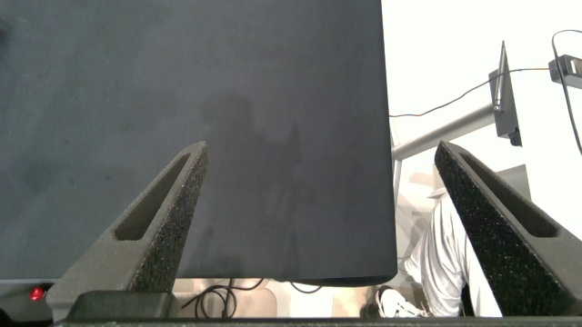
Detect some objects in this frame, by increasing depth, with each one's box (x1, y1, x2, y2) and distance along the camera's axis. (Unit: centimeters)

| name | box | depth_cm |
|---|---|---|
| black cable | [181, 279, 264, 319] | 99.7 |
| white shoe | [376, 286, 430, 318] | 106.5 |

